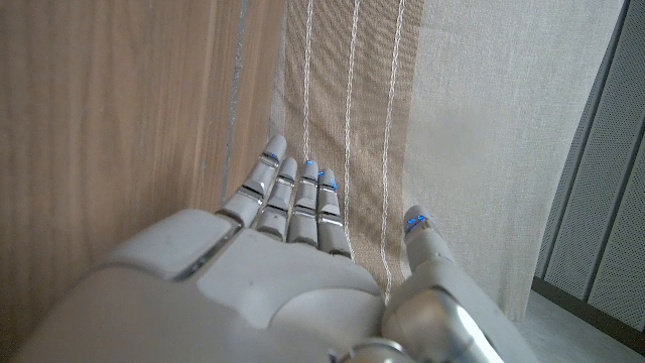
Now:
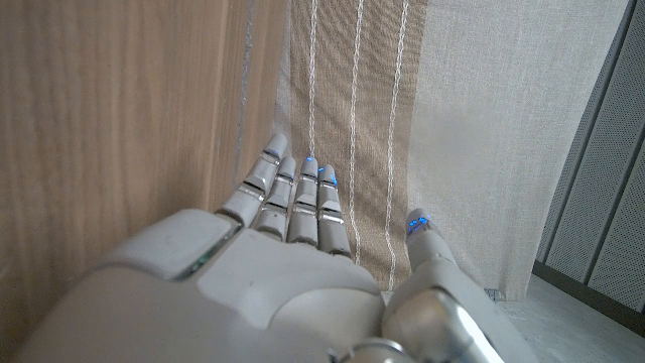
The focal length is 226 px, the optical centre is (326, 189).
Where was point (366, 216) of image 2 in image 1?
[360, 233]
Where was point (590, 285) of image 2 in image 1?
[589, 303]
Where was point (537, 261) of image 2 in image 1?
[536, 276]
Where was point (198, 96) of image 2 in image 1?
[178, 121]
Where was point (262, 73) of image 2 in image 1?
[254, 91]
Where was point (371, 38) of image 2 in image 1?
[365, 56]
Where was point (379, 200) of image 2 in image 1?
[374, 216]
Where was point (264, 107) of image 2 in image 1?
[257, 124]
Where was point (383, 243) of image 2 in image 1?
[378, 261]
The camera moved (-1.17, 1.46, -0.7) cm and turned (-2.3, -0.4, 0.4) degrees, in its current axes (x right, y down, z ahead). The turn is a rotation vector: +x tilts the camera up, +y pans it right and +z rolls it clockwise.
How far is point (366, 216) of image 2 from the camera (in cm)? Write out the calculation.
Same point in image 1: (360, 233)
Lens distortion: small
Corrected for the turn = (360, 233) rotated by (2.3, 0.4, -0.4) degrees = (362, 223)
Parallax in y = 223 - 216 = 7 px, too small to triangulate
Estimated depth ≈ 63.3 cm
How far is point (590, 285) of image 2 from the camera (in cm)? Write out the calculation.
Same point in image 1: (589, 303)
Lens distortion: small, but non-square pixels can throw off triangulation
Estimated depth ≈ 104.0 cm
